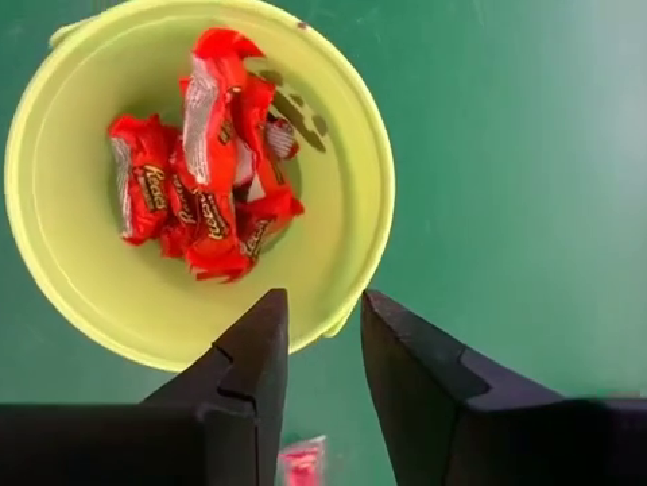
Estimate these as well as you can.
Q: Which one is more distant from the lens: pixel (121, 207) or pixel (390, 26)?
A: pixel (390, 26)
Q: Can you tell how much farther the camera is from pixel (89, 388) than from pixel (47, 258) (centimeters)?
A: 12
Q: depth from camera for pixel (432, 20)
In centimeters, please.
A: 29
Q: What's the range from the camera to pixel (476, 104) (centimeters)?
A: 31
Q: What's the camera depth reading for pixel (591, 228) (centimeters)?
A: 34
